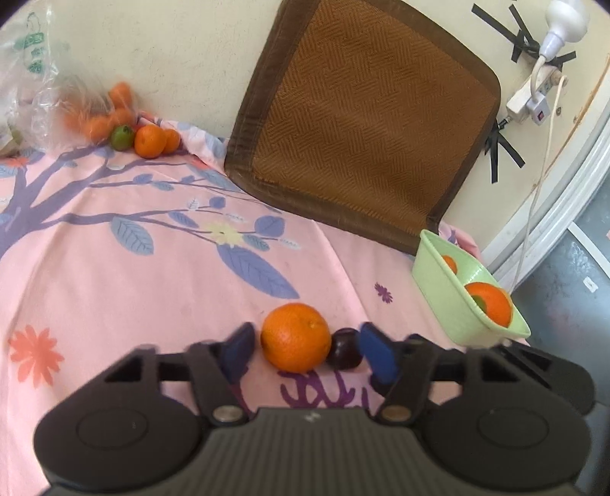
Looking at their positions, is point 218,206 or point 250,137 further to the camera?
point 250,137

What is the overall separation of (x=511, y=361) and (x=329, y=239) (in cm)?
21.8

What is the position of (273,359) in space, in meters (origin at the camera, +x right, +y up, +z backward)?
(-0.021, -0.053, -0.146)

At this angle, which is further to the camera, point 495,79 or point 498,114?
point 498,114

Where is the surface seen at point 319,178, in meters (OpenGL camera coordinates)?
(0.010, 0.115, -0.381)

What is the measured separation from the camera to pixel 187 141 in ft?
0.968

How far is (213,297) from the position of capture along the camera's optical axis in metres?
0.169

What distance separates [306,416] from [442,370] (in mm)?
57

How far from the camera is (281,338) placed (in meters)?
0.144

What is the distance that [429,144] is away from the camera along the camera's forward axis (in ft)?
1.250

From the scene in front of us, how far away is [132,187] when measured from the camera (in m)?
0.203

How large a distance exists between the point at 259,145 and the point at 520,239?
24.65 inches

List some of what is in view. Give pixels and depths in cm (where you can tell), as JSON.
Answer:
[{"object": "light green basket", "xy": [450, 294], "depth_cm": 27.8}, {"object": "green fruit", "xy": [122, 137], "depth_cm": 22.7}, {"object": "brown woven cushion", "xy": [366, 126], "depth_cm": 35.1}, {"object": "clear plastic bag", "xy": [34, 88]}, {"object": "orange", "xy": [296, 338], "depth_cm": 14.5}, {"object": "dark plum", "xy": [344, 349], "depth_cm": 16.5}]

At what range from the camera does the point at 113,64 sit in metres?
0.222

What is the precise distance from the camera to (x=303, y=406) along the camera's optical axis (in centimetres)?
14.4

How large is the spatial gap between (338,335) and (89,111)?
1.121 ft

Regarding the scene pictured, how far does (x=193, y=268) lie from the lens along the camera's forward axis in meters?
0.177
